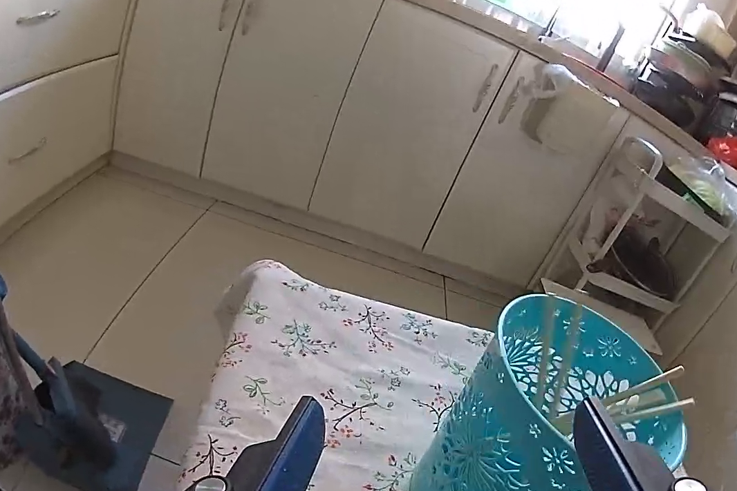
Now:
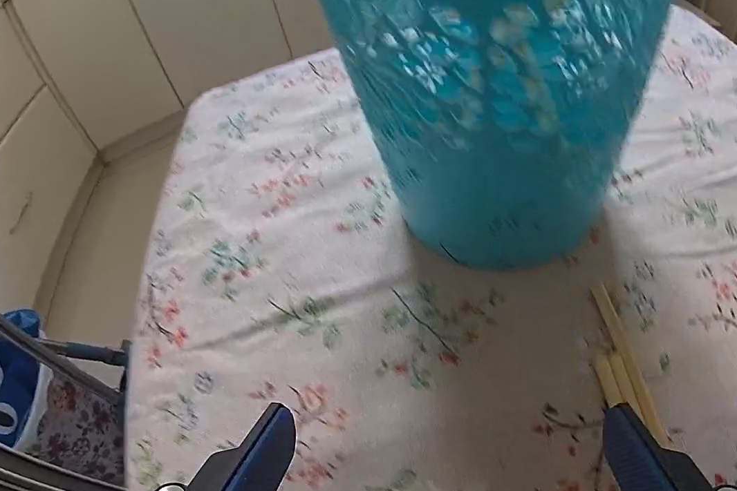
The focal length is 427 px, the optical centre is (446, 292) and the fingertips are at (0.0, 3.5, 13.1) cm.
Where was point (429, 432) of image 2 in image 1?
out of view
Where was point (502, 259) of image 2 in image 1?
out of view
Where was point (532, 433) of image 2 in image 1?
out of view
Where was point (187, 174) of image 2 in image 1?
[253, 357]
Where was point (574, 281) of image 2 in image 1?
out of view
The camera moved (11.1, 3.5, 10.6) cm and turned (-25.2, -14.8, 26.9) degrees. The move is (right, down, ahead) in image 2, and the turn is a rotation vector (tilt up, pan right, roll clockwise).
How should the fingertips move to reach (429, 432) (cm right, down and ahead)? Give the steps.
Match in image 1: out of view, so can't triangulate
Depth by eye ~ 14.8 cm
Right of the camera = (x - centre x) * depth / focal length = (429 - 446) * 14.8 / 427 = -0.6 cm
Down from the camera = (y - centre y) * depth / focal length = (432 - 292) * 14.8 / 427 = 4.9 cm
Offset = (right, down, depth) - fingertips = (-0.6, 4.9, 14.8) - (0.0, 3.5, 13.1) = (-0.6, 1.4, 1.7) cm
Would closing now pinch that exact spot? no
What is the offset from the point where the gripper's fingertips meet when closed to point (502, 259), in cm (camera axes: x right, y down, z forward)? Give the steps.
Match in image 1: out of view, so can't triangulate
Depth by eye ~ 17.3 cm
Right of the camera = (x - centre x) * depth / focal length = (502 - 446) * 17.3 / 427 = 2.3 cm
Down from the camera = (y - centre y) * depth / focal length = (259 - 292) * 17.3 / 427 = -1.3 cm
Offset = (right, down, depth) - fingertips = (2.3, -1.3, 17.3) - (0.0, 3.5, 13.1) = (2.3, -4.8, 4.2) cm
Would closing now pinch that exact spot? no
